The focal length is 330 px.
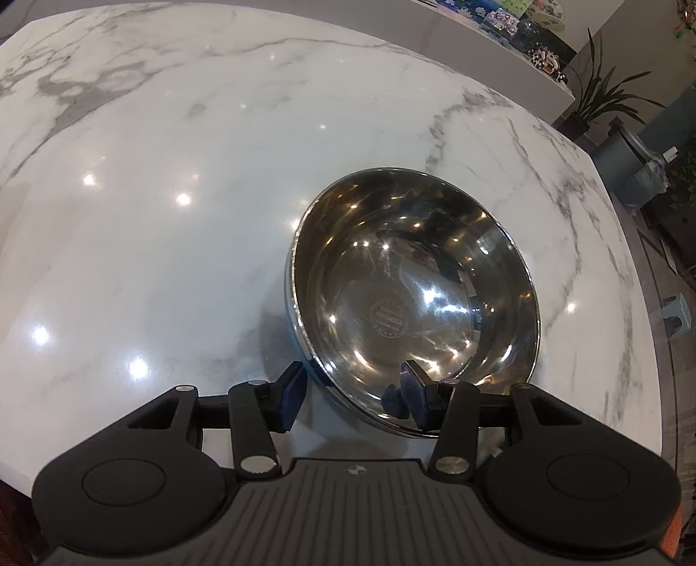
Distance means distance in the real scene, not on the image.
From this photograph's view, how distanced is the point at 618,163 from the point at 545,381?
5.532 feet

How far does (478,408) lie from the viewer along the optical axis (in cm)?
7.9

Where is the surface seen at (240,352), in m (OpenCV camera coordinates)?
(-0.058, 0.037, 0.167)

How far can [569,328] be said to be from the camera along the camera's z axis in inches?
10.28

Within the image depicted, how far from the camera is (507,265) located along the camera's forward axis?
15.6cm

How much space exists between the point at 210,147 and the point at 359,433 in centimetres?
21.7

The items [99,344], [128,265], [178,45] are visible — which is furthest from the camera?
[178,45]

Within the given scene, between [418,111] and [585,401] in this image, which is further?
[418,111]

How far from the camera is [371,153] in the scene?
263mm

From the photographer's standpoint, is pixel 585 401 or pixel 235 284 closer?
pixel 235 284

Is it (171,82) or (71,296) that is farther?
(171,82)

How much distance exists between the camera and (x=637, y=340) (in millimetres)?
311

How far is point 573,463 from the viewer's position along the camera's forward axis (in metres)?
0.05

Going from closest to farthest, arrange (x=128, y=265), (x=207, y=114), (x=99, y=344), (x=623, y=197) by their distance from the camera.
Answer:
1. (x=99, y=344)
2. (x=128, y=265)
3. (x=207, y=114)
4. (x=623, y=197)

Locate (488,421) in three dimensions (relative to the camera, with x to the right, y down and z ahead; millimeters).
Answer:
(42, 42, 87)

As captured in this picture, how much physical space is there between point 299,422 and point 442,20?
1.41 m

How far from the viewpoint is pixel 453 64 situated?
1.12 meters

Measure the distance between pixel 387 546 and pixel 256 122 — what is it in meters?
0.27

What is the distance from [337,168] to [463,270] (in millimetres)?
131

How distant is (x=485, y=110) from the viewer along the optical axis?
0.38m

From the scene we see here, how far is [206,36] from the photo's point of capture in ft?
0.91

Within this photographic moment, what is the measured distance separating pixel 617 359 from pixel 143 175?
485 millimetres

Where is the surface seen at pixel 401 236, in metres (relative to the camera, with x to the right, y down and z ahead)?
(0.027, -0.024, 0.166)
